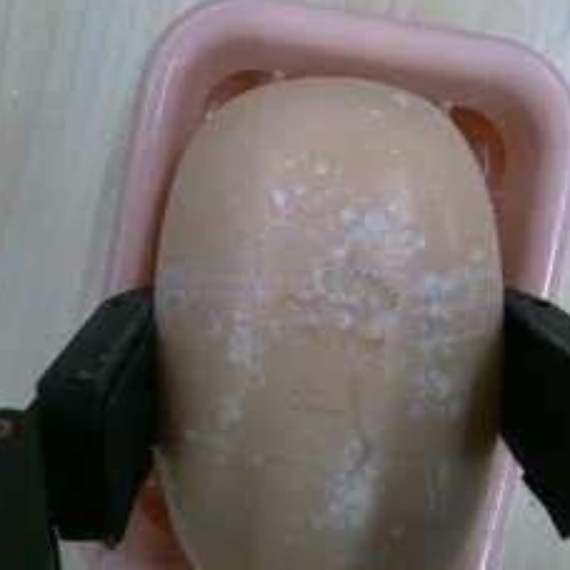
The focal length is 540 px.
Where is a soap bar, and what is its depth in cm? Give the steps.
Position in the image: (328, 308)
Endpoints: (158, 333), (501, 333)
Size in the image = 501 - 158 = 343 px
True size ≈ 5.1 cm
Distance from the camera = focal length · true size / size in the image = 540 · 5.1 / 343 = 8.0 cm
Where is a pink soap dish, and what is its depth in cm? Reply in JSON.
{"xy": [243, 43], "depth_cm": 10.3}
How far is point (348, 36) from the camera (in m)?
0.102
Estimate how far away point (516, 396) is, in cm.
8.4
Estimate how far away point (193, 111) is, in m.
0.109
